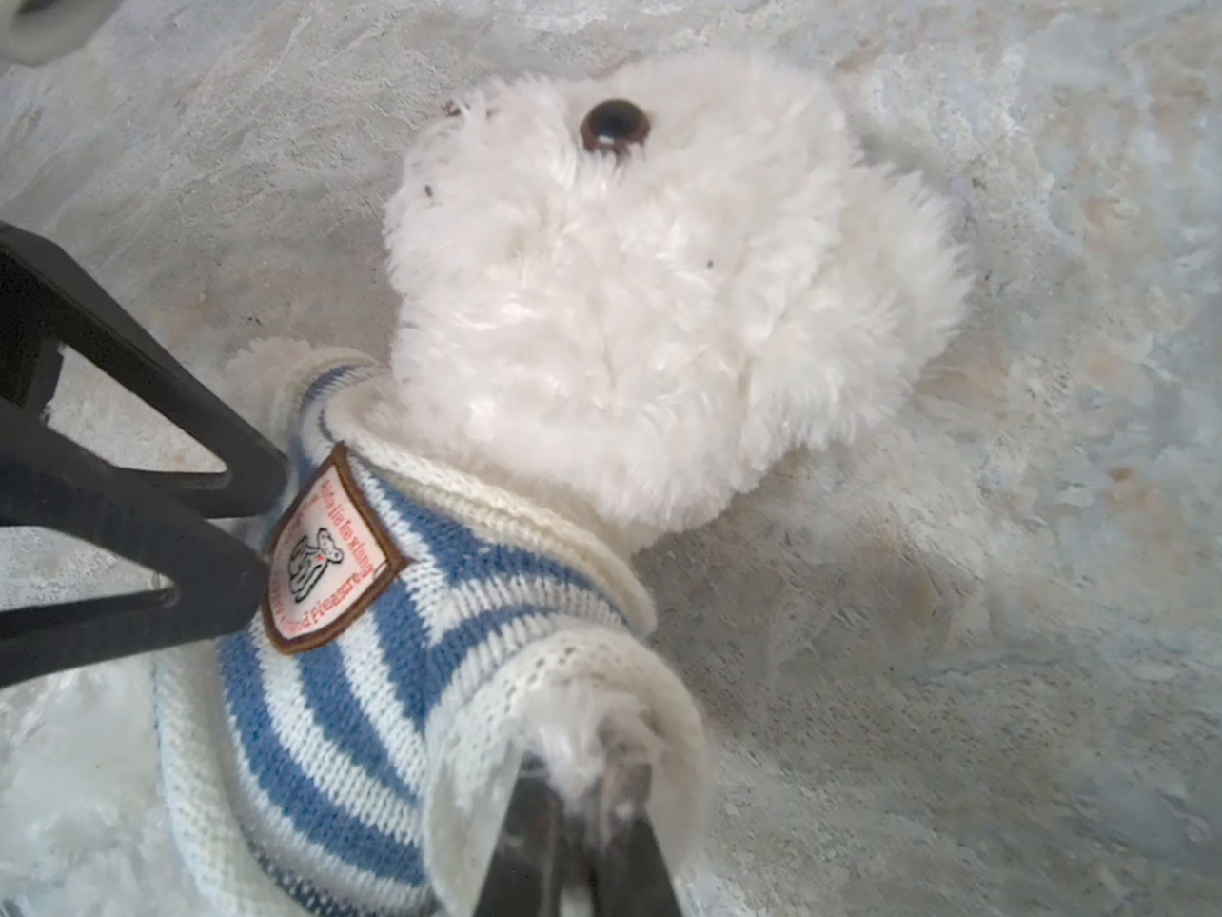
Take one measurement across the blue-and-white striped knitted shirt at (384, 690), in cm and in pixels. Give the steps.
Physical span ≈ 7.4 cm
Opposite edges: (263, 868), (487, 541)
Span in pixels = √((487 - 263)² + (868 - 541)²) = 396 px
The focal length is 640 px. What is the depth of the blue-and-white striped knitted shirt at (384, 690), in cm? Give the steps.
Distance from the camera = focal length · physical span / span in pixels = 640 · 7.4 / 396 = 12.0 cm
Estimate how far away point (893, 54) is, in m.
0.240
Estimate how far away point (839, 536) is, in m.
0.190
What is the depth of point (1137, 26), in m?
0.216
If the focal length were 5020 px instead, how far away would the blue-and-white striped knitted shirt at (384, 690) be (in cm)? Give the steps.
Distance from the camera = focal length · physical span / span in pixels = 5020 · 7.4 / 396 = 93.8 cm
